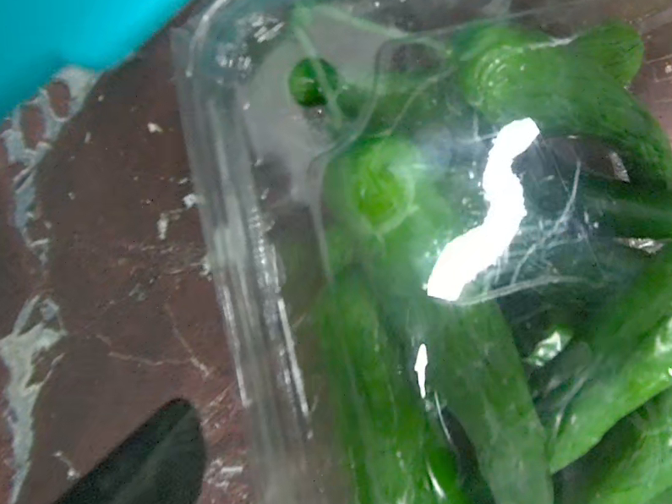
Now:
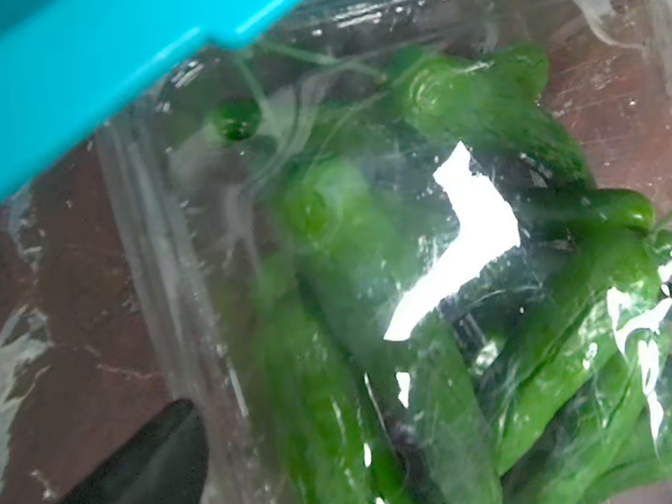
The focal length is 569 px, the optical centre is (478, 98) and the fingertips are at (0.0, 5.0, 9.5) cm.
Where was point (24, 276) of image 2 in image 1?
[34, 268]
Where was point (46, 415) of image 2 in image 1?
[64, 400]
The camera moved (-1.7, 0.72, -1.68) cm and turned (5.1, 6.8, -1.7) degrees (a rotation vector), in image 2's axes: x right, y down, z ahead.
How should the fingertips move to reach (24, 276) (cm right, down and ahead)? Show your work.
In image 1: (34, 268)
Lens distortion: small
Corrected for the turn = (34, 268) rotated by (-5.1, -6.8, 1.7) degrees = (-111, 331)
Shift in x = -111 - 24 = -135 px
Pixels from centre = -111 - 478 = -589 px
Depth = (focal length * move right - pixels from centre * move ahead) / shift = (569 * (-1.7) - (-589) * (-1.68)) / (-135) = (-967.3 - 989.52) / (-135) = -1956.82 / (-135) = 14.5 cm
Right of the camera ~ -11.6 cm
Down from the camera ~ 4.3 cm
Offset = (right, down, depth) - fingertips = (-11.6, 4.3, 14.5) - (0.0, 5.0, 9.5) = (-11.6, -0.7, 5.0) cm
Would the fingertips close on that exact spot? no
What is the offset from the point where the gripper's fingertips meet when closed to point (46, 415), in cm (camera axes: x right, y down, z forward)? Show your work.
In image 1: (64, 400)
Lens distortion: small
Corrected for the turn = (64, 400) rotated by (-5.1, -6.8, 1.7) degrees = (-90, 490)
Shift in x = -90 - 46 = -136 px
Pixels from centre = -90 - 478 = -568 px
Depth = (focal length * move right - pixels from centre * move ahead) / shift = (569 * (-1.7) - (-568) * (-1.68)) / (-136) = (-967.3 - 954.24) / (-136) = -1921.54 / (-136) = 14.1 cm
Right of the camera ~ -10.7 cm
Down from the camera ~ 7.4 cm
Offset = (right, down, depth) - fingertips = (-10.7, 7.4, 14.1) - (0.0, 5.0, 9.5) = (-10.7, 2.4, 4.6) cm
Would the fingertips close on that exact spot? no
